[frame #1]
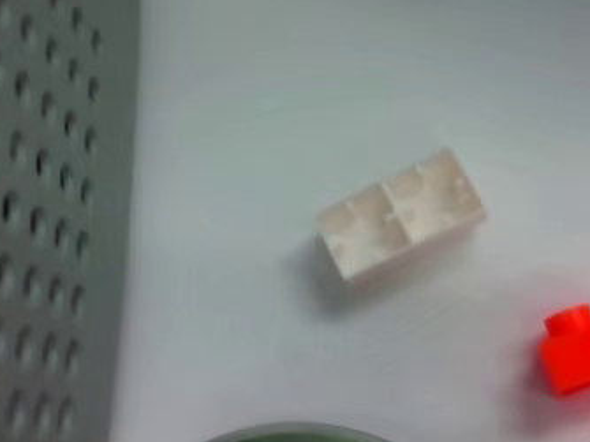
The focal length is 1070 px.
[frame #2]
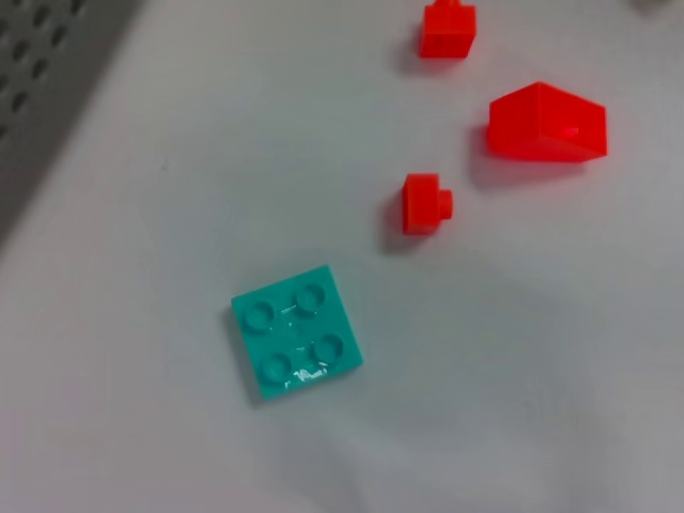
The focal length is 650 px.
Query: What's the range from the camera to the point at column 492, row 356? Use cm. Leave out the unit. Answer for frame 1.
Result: 21.8
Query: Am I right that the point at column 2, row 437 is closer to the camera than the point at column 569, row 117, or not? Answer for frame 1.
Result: Yes.
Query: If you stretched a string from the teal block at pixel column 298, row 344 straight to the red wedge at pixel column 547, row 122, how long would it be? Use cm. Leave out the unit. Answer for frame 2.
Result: 9.6
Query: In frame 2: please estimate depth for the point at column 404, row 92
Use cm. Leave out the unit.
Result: 21.0
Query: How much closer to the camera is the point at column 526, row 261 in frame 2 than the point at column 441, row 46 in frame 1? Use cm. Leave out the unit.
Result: 3.2
